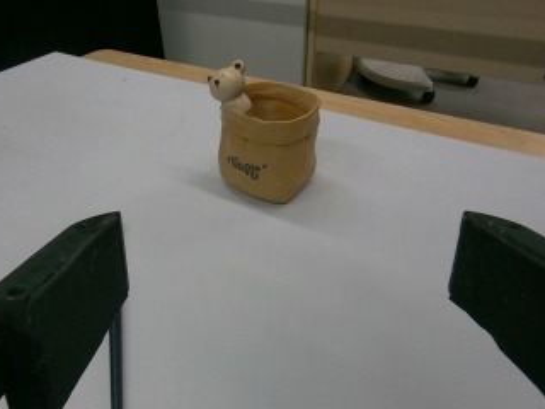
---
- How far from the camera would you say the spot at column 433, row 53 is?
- About 133.0 cm
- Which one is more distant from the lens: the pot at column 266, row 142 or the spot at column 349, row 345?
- The pot at column 266, row 142
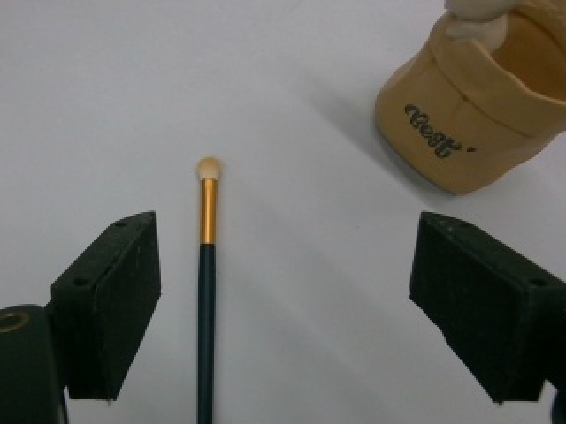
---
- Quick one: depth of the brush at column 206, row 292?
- About 17.1 cm
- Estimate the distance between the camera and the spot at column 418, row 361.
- About 18.0 cm
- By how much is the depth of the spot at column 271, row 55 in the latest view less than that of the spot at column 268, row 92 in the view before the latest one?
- 7.1 cm
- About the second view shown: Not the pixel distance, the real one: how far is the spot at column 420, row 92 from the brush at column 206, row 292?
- About 13.9 cm
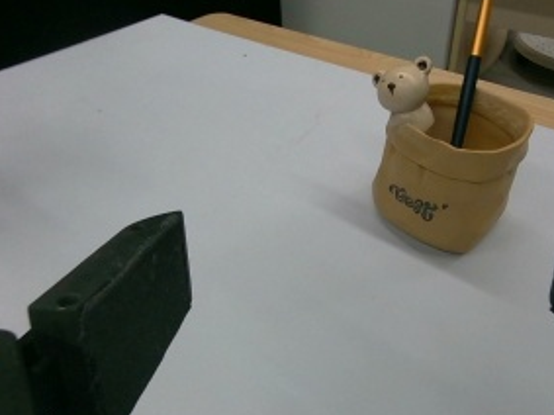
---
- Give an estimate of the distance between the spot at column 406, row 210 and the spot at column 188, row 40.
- About 41.0 cm
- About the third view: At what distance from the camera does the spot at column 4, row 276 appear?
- About 27.6 cm
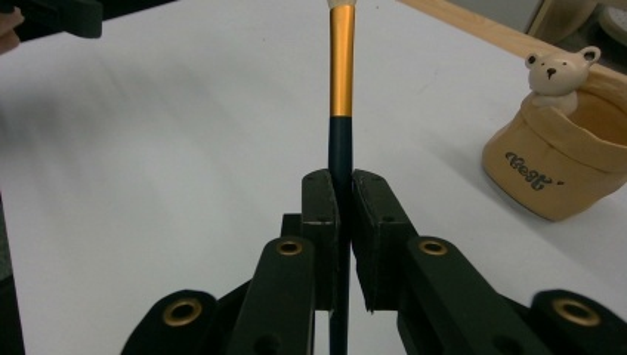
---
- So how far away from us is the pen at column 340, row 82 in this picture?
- About 8.5 cm
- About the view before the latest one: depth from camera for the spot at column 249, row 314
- About 23.5 cm
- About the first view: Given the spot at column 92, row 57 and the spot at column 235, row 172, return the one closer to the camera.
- The spot at column 235, row 172
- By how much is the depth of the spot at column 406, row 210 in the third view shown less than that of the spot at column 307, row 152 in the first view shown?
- 4.6 cm
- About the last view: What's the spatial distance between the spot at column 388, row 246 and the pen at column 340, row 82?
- About 4.4 cm
